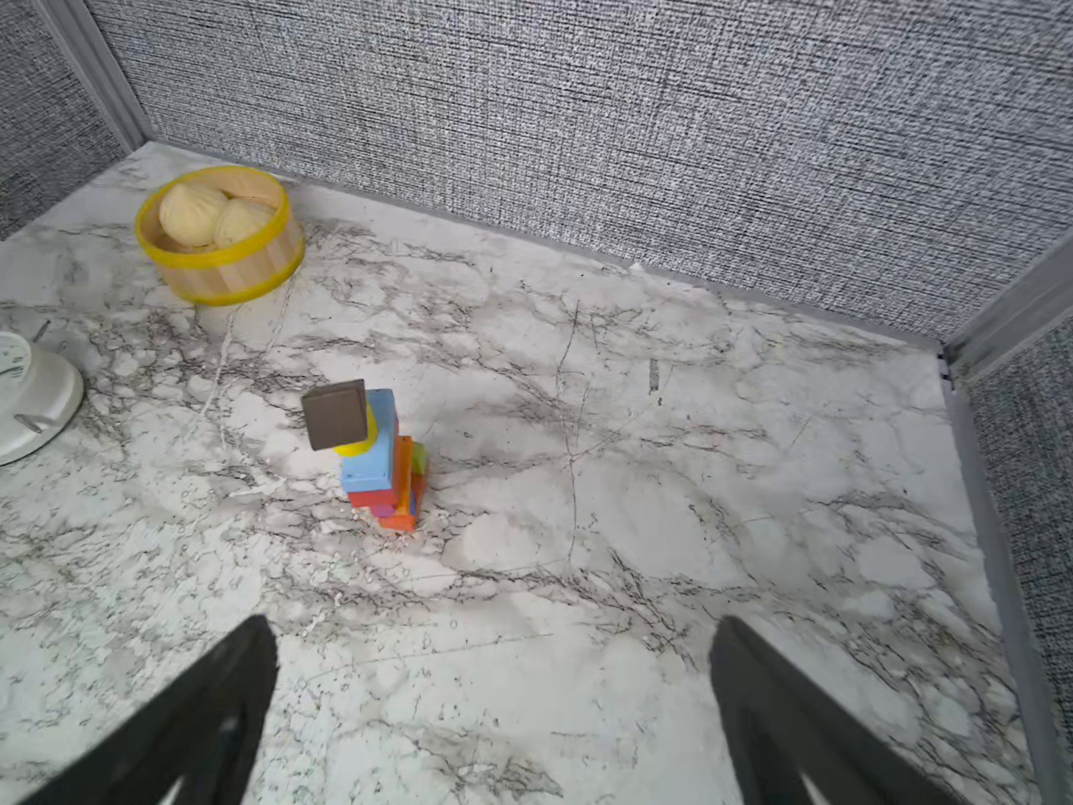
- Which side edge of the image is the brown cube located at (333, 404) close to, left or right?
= left
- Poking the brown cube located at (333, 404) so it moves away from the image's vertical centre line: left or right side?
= right
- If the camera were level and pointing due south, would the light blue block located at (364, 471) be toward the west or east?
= east
